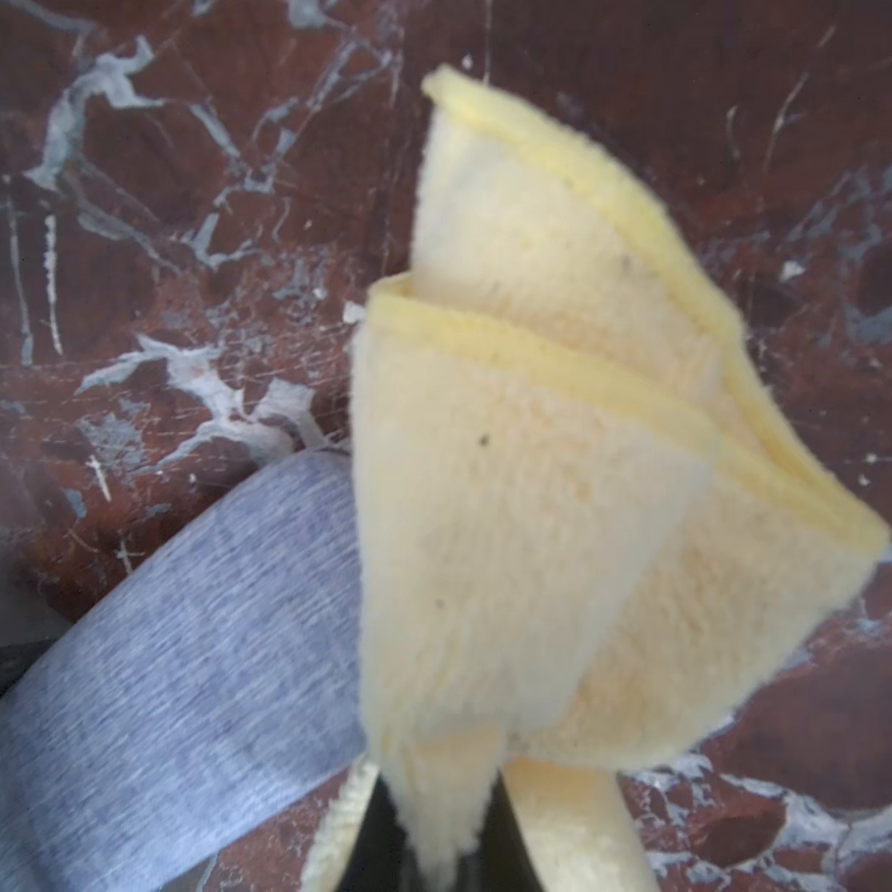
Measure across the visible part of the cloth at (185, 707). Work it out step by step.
Real size ≈ 5.9 cm
Endpoints: (105, 599), (268, 817)
Apparent size = √((268 − 105)² + (817 − 599)²) = 272 px
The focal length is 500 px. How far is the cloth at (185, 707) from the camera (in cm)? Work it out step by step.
Depth = focal length × real size / apparent size = 500 × 5.9 / 272 = 10.8 cm
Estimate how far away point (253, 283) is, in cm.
12.4
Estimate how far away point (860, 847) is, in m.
0.15
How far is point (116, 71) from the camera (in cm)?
11.5
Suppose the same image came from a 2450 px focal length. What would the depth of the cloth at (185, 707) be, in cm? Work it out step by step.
Depth = focal length × real size / apparent size = 2450 × 5.9 / 272 = 53.1 cm
